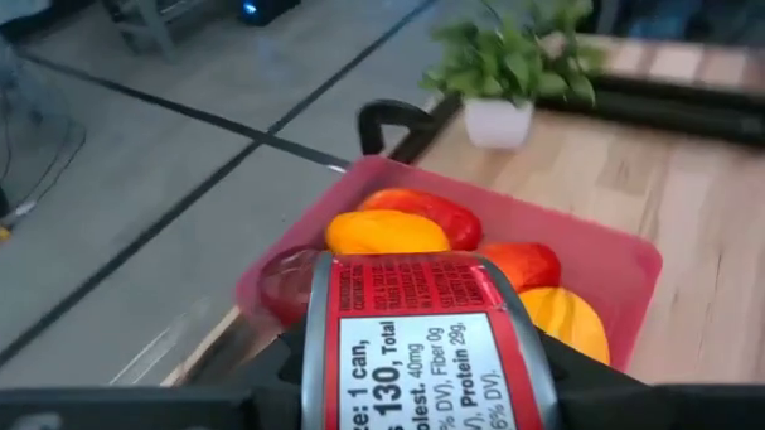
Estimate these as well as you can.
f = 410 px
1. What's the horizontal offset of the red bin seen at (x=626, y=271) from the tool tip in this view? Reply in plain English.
To line the gripper up with the red bin seen at (x=626, y=271), it needs to move 6.7 inches right.
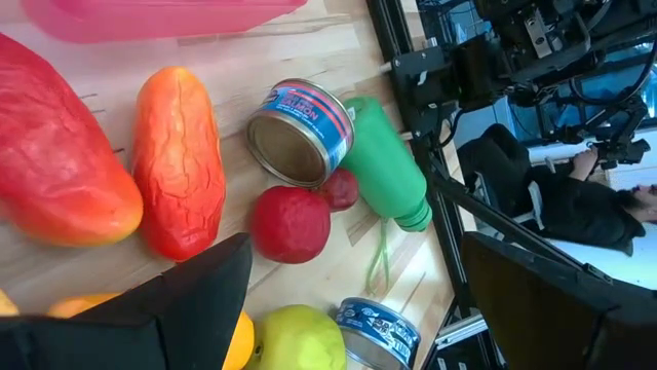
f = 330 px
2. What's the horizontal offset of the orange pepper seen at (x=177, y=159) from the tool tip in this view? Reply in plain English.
To line the gripper up with the orange pepper seen at (x=177, y=159), it needs to move 3.9 inches left.
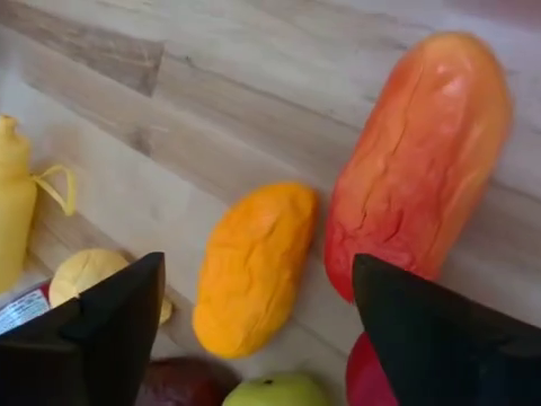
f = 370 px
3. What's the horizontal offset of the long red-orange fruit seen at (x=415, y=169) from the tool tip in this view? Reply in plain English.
To line the gripper up with the long red-orange fruit seen at (x=415, y=169), it needs to move 2.3 inches right.
